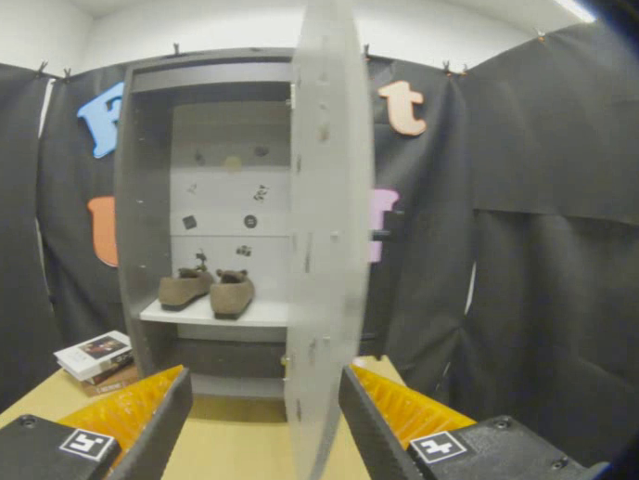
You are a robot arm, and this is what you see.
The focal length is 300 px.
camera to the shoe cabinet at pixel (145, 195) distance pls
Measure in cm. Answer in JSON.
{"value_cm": 56.9}

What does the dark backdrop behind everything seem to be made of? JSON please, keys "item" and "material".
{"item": "dark backdrop", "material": "fabric, by the look of it"}

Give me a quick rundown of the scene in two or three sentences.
An open cabinet with a pair of brown shoes on a shelf stands on a light wooden surface, its door swung out toward the camera. Dark fabric hangs behind it with colourful letter shapes on it, and a few books or boxes are stacked at the left. Two orange gripper fingers with black mounts and square markers reach in from the bottom of the frame.

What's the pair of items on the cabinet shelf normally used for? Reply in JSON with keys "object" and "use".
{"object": "shoes", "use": "worn on the feet for walking and protection"}

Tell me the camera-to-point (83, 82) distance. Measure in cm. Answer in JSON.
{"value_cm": 88.2}

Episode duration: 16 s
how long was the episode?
16 s

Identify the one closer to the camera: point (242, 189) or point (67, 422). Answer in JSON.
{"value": "point (67, 422)"}

